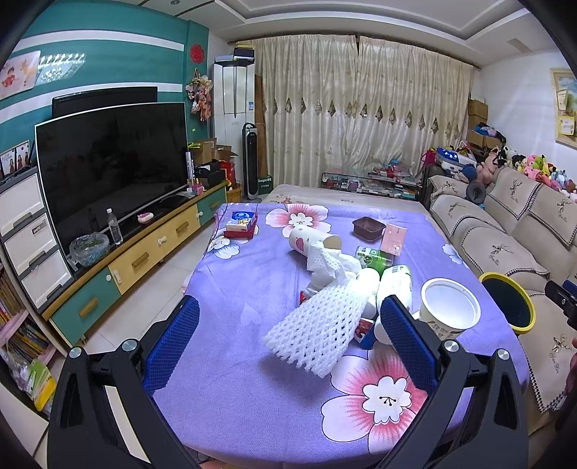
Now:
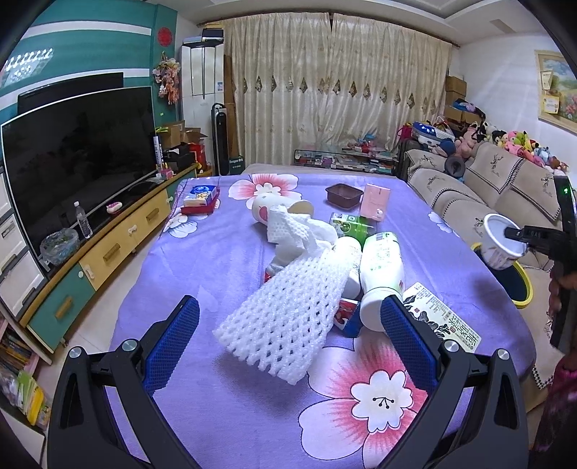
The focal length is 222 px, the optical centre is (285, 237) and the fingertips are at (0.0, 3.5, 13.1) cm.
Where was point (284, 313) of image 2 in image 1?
[318, 326]
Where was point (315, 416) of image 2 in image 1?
[334, 407]
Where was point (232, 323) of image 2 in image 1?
[278, 331]
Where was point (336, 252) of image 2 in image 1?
[359, 281]
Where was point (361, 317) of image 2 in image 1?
[375, 333]
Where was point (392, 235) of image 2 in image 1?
[406, 268]
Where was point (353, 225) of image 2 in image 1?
[375, 258]
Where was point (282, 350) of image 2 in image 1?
[315, 352]
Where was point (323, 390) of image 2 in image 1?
[342, 388]
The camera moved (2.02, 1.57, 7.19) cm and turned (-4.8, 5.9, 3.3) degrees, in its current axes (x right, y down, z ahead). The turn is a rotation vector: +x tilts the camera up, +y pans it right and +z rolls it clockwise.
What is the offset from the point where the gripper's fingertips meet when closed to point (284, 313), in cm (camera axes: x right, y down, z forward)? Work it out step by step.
In image 1: (318, 326)
Lens distortion: too large to triangulate
Estimated depth ≈ 19.3 cm
Right of the camera ≈ -0.1 cm
Down from the camera ≈ 6.8 cm
Offset = (right, down, depth) - fingertips = (-0.1, 6.8, 19.3) - (0.0, 3.5, 13.1) = (-0.1, 3.3, 6.2) cm
Between the fingers? no
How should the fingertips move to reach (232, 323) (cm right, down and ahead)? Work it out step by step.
In image 1: (278, 331)
Lens distortion: too large to triangulate
Estimated depth ≈ 19.4 cm
Right of the camera ≈ -5.0 cm
Down from the camera ≈ 8.1 cm
Offset = (right, down, depth) - fingertips = (-5.0, 8.1, 19.4) - (0.0, 3.5, 13.1) = (-5.0, 4.6, 6.3) cm
Between the fingers? no
